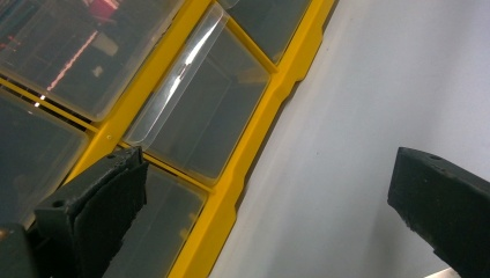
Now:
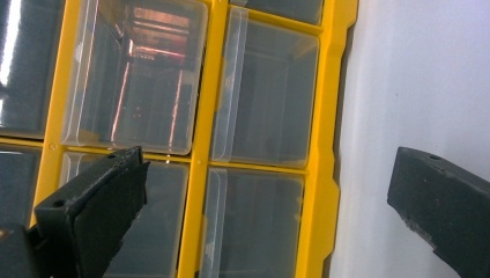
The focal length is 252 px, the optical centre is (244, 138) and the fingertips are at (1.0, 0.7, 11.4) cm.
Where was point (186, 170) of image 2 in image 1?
[86, 139]
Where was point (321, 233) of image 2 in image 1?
[203, 257]
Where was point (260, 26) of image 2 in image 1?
[230, 36]
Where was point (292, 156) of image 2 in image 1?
[201, 170]
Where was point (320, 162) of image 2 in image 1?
[230, 186]
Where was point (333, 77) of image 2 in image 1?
[270, 114]
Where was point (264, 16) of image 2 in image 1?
[237, 30]
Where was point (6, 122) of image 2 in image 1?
out of view
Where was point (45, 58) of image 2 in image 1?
out of view
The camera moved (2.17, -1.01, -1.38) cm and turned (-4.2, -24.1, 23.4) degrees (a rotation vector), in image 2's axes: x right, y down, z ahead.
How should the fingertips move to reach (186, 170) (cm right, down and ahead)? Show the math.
In image 1: (86, 139)
Lens distortion: small
Without the rotation = (86, 139) rotated by (4.2, 24.1, -23.4) degrees = (214, 156)
Shift in x = 214 - 186 = 28 px
Pixels from centre = 214 - 244 = -30 px
Depth = (focal length · move right - pixels from centre · move ahead) / shift = (252 · 2.17 - (-30) · (-1.38)) / 28 = (546.84 - 41.4) / 28 = 505.44 / 28 = 18.1 cm
Right of the camera = (x - centre x) · depth / focal length = (186 - 244) · 18.1 / 252 = -4.2 cm
Down from the camera = (y - centre y) · depth / focal length = (170 - 138) · 18.1 / 252 = 2.3 cm
From the fingertips = (right, down, depth) - fingertips = (-4.2, 2.3, 18.1) - (1.0, 0.7, 11.4) = (-5.2, 1.6, 6.7) cm
Between the fingers? no
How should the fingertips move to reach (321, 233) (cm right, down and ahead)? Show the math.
In image 1: (203, 257)
Lens distortion: small
Without the rotation = (203, 257) rotated by (4.2, 24.1, -23.4) degrees = (357, 226)
Shift in x = 357 - 321 = 36 px
Pixels from centre = 357 - 244 = 113 px
Depth = (focal length · move right - pixels from centre · move ahead) / shift = (252 · 2.17 - 113 · (-1.38)) / 36 = (546.84 - (-155.94)) / 36 = 702.78 / 36 = 19.5 cm
Right of the camera = (x - centre x) · depth / focal length = (321 - 244) · 19.5 / 252 = 6.0 cm
Down from the camera = (y - centre y) · depth / focal length = (233 - 138) · 19.5 / 252 = 7.4 cm
From the fingertips = (right, down, depth) - fingertips = (6.0, 7.4, 19.5) - (1.0, 0.7, 11.4) = (5.0, 6.7, 8.1) cm
Between the fingers? no
